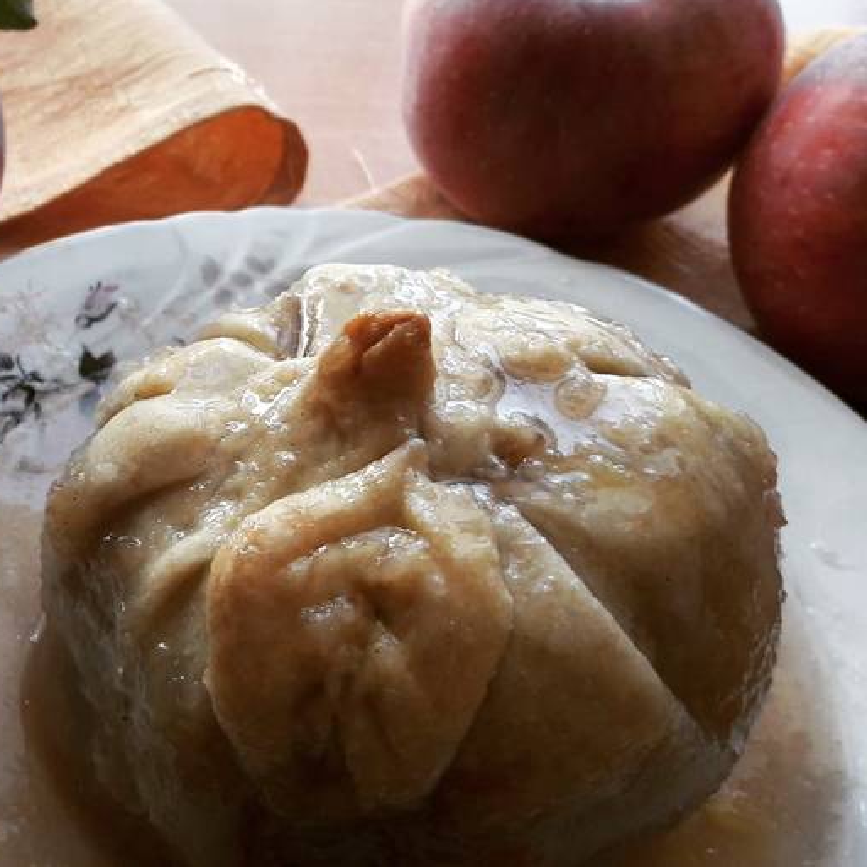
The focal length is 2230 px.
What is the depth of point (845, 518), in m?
0.39
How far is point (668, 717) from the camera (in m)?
0.32
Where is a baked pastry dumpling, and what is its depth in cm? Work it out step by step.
Position in the image: (414, 580)
Edges: (44, 580), (779, 580)
Span in the image = 779 - 44 = 735 px
Real span ≈ 10.8 cm
Distance = focal length × real span / span in the image = 2230 × 10.8 / 735 = 32.8 cm
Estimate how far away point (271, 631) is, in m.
0.31
